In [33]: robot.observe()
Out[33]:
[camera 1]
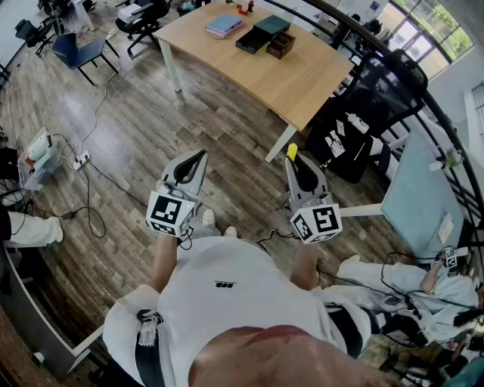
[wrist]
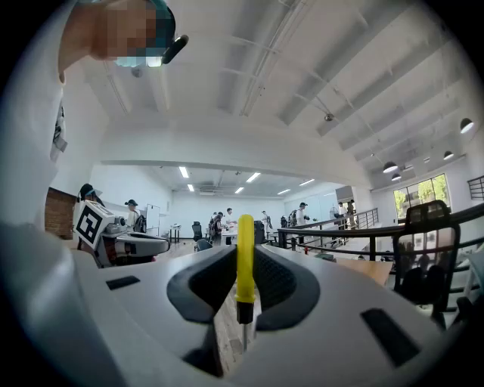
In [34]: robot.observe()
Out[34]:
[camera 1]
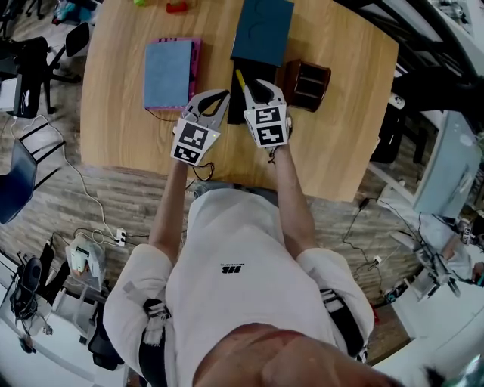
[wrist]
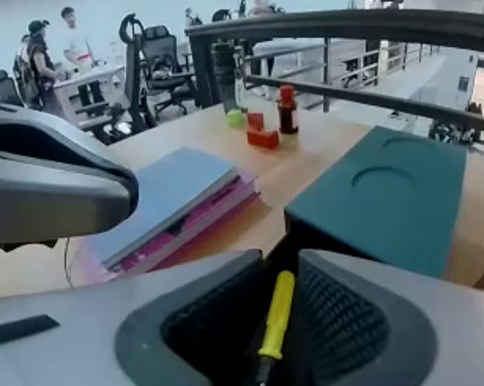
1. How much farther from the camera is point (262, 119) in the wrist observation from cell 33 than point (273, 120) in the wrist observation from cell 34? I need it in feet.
6.3 feet
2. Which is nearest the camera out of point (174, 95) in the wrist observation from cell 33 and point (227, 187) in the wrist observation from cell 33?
point (174, 95) in the wrist observation from cell 33
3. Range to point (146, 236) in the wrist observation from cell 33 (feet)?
0.6 feet
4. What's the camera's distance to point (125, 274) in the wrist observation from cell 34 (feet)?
0.9 feet
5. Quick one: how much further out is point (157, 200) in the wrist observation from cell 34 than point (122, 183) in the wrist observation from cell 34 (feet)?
0.7 feet
